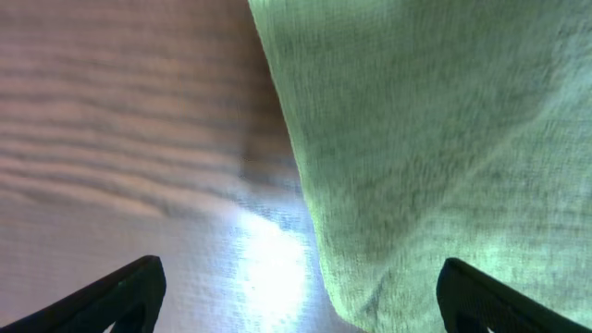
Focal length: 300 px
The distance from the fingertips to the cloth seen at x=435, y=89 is 9.5 centimetres.
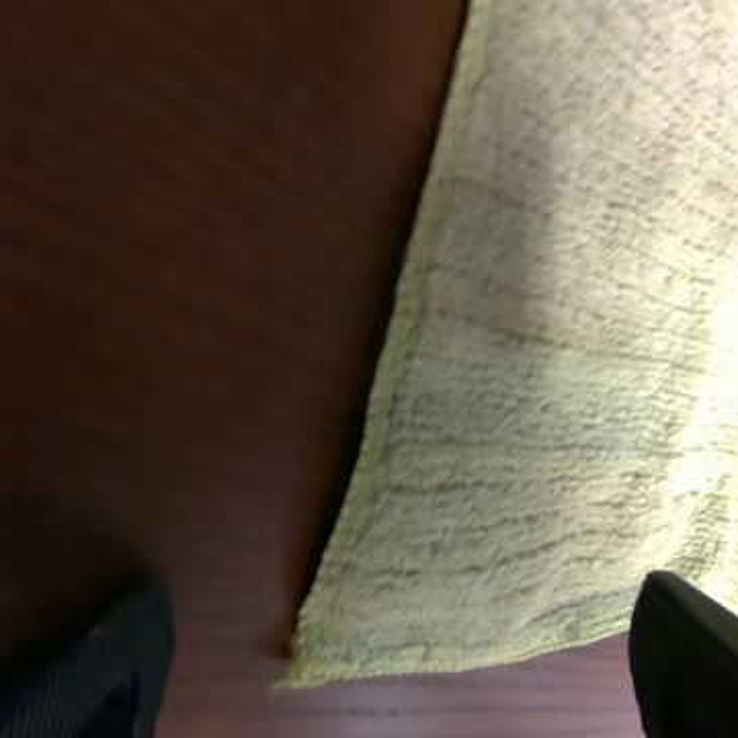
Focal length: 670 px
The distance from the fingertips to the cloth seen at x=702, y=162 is 12.0 centimetres.
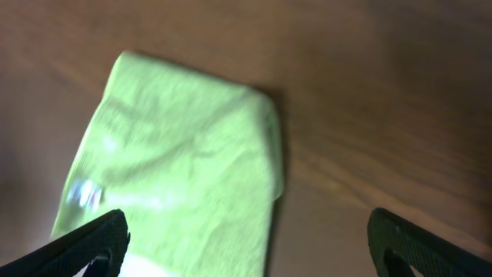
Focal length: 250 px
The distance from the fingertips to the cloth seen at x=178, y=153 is 18.1 centimetres.
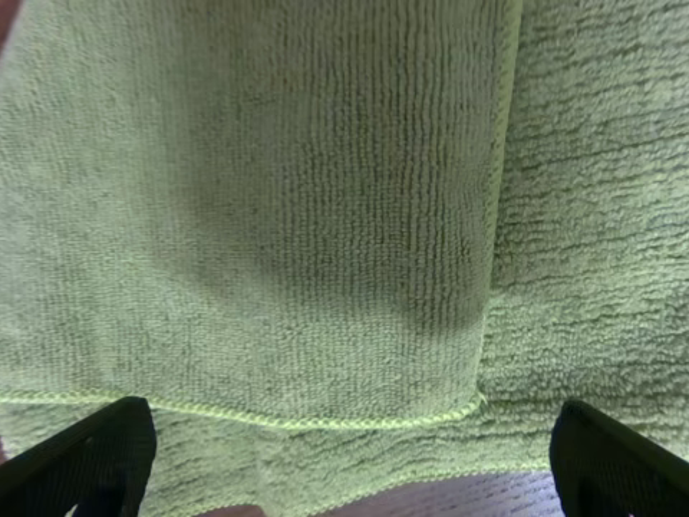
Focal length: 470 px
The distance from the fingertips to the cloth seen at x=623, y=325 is 8.2 centimetres.
